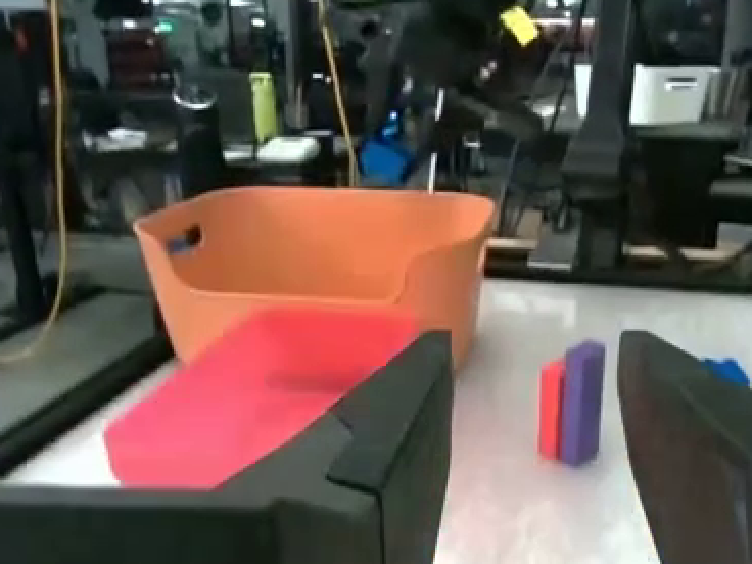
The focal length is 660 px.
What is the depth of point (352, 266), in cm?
64.8
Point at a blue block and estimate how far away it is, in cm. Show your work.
Position in the image: (585, 358)
Endpoints: (577, 465), (586, 343)
Size in pixels = √((586 − 577)² + (465 − 343)²) = 122 px
Real size ≈ 7.9 cm
Distance from the camera = focal length × real size ÷ size in pixels = 660 × 7.9 ÷ 122 = 42.7 cm
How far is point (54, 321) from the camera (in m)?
2.71
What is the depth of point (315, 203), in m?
0.64
